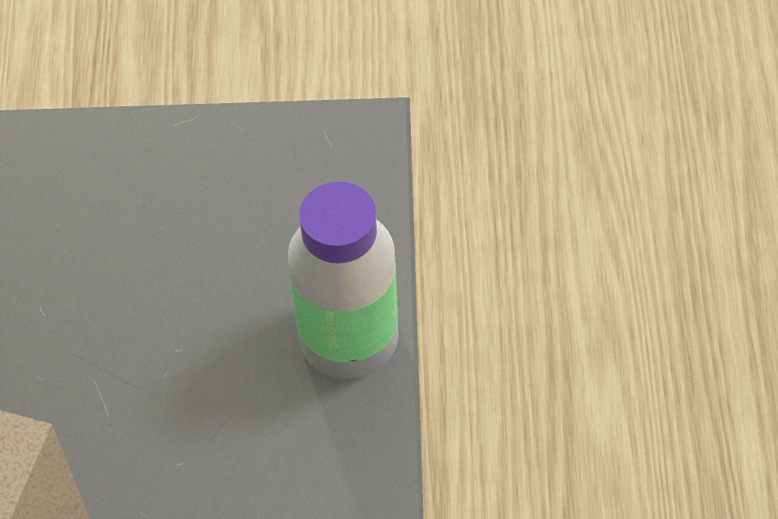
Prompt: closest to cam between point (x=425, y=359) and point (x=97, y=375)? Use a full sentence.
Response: Of point (x=425, y=359) and point (x=97, y=375), nearest the camera position is point (x=97, y=375).

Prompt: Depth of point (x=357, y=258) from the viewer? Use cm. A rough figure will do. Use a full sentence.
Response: The depth of point (x=357, y=258) is 71 cm.

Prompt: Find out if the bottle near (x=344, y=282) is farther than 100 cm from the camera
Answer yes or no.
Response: no

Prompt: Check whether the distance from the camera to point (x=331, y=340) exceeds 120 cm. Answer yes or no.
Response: no

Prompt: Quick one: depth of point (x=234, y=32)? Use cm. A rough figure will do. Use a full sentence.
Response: The camera depth at point (x=234, y=32) is 184 cm.

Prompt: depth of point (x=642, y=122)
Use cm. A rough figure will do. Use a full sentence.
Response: Seen from the camera, point (x=642, y=122) lies at a depth of 177 cm.

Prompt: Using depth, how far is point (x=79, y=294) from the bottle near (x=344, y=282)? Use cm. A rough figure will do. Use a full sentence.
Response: Between point (x=79, y=294) and the bottle near (x=344, y=282), the distance is 15 cm.

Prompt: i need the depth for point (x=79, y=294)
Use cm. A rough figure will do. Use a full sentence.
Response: The camera sees point (x=79, y=294) at a depth of 80 cm.

